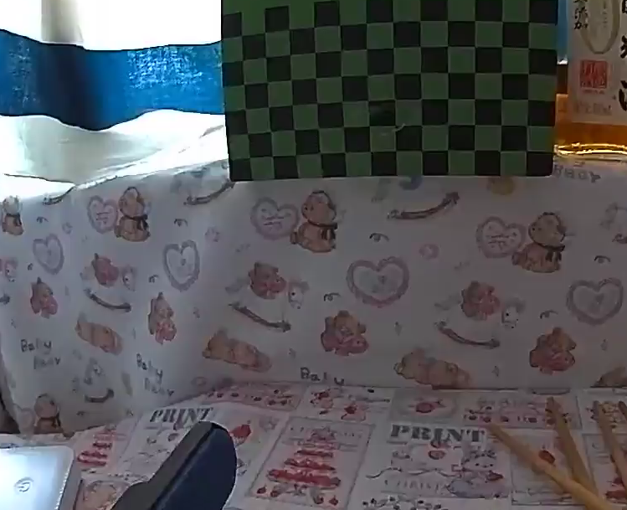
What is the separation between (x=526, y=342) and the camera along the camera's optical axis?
292mm

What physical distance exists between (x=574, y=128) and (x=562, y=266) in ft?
0.280

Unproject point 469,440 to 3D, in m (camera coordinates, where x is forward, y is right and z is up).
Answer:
(0.262, 0.083, -0.103)

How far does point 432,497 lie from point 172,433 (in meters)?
0.178

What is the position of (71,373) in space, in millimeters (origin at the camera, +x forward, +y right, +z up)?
(398, -212, -95)

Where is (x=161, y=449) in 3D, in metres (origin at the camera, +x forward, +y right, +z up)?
(0.308, -0.104, -0.121)

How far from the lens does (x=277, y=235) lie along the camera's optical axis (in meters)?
0.307

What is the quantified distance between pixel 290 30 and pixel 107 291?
225mm

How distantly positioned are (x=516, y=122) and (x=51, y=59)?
32.0cm

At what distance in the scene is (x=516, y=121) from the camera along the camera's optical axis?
23.2 centimetres

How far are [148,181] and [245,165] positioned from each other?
8.7 cm

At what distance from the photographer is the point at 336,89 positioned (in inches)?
9.81

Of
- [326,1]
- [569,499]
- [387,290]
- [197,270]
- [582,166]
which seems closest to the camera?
[569,499]

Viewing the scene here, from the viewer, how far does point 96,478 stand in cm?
28.0

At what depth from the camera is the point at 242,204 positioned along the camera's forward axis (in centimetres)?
30.3

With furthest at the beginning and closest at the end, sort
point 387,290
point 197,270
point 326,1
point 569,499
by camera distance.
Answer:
point 197,270 → point 387,290 → point 326,1 → point 569,499

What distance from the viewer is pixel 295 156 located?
268 millimetres

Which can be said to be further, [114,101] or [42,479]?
[114,101]

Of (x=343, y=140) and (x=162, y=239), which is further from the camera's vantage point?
(x=162, y=239)

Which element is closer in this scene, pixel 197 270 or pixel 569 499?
pixel 569 499

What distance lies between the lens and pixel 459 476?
0.777ft

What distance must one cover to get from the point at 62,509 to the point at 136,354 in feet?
0.487

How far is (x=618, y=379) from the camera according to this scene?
28.3 centimetres
